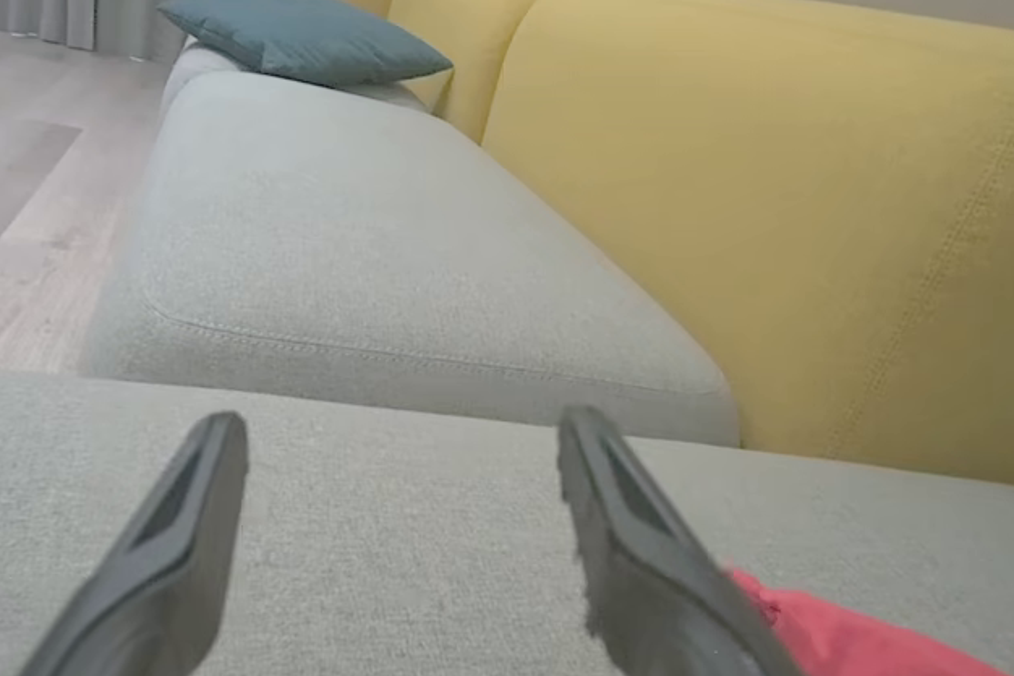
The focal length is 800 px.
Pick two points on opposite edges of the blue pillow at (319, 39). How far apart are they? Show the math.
Actual size: about 64.7 cm
Opposite edges: (161, 6), (450, 67)
Size in pixels = sqrt((450 - 161)^2 + (67 - 6)^2) = 295 px
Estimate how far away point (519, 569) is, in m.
0.327
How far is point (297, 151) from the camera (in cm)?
94.7
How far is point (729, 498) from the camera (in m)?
0.429
